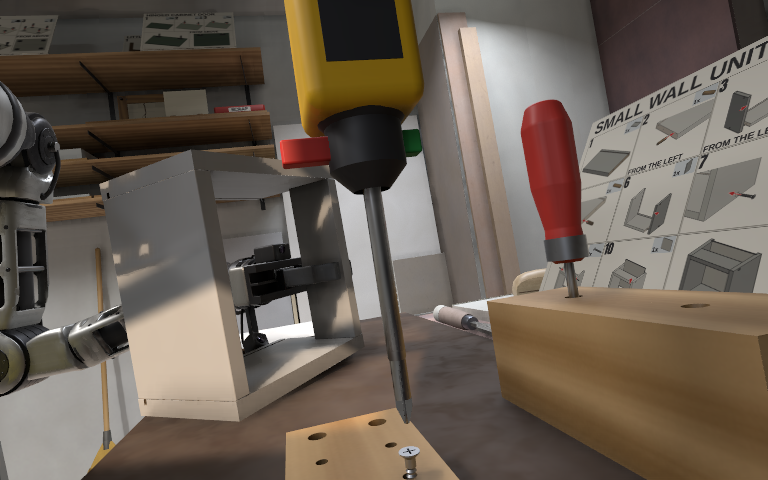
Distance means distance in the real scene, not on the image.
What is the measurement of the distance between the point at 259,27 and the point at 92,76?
908 millimetres

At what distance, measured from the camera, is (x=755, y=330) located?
0.466 feet

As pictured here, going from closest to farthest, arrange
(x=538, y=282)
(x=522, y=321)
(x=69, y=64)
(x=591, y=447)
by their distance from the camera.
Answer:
(x=591, y=447)
(x=522, y=321)
(x=538, y=282)
(x=69, y=64)

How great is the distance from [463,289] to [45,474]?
224.9 cm

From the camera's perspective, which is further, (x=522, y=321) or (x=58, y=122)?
(x=58, y=122)

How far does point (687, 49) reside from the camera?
1.918 metres

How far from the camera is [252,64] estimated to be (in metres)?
2.238

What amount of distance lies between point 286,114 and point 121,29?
957mm

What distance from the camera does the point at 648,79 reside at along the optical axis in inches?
83.93

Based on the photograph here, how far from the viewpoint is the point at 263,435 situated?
0.312 meters

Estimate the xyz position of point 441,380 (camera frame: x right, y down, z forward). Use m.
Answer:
(0.050, 0.122, 0.381)

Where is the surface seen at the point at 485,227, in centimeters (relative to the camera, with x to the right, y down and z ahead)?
(49.4, -6.1, 212.9)

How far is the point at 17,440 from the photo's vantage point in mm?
2099

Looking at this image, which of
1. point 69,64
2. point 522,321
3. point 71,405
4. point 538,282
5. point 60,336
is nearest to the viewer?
point 522,321

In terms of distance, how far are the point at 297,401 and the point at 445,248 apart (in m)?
2.197

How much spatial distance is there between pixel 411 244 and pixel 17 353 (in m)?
2.069

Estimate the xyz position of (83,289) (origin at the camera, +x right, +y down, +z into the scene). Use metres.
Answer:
(-1.518, 0.250, 2.210)

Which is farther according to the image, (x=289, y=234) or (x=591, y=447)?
(x=289, y=234)

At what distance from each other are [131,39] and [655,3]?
8.527 feet

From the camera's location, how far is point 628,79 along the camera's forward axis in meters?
2.248

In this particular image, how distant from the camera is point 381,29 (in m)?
0.147

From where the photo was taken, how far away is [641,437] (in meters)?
0.189

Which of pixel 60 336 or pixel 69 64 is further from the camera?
pixel 69 64
